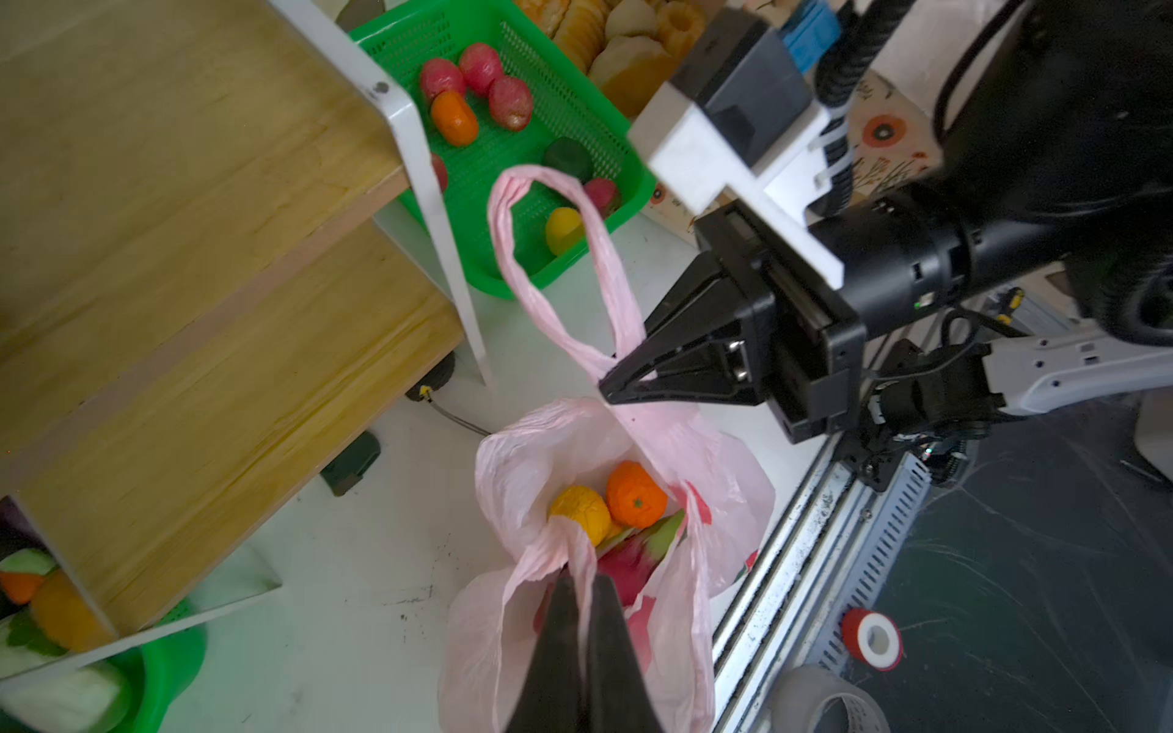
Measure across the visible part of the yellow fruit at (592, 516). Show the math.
Actual span ≈ 5.9 cm
Endpoints: (560, 495), (610, 528)
Apparent span = √((610 − 560)² + (528 − 495)²) = 60 px
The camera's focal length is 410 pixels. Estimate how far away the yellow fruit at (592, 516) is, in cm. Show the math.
Distance = focal length × actual span ÷ apparent span = 410 × 5.9 ÷ 60 = 40.3 cm
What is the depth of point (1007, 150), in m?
0.129
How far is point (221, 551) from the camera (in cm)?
27.6
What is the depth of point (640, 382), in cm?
21.1
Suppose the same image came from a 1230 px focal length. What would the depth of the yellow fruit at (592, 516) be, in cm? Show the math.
Distance = focal length × actual span ÷ apparent span = 1230 × 5.9 ÷ 60 = 121.0 cm
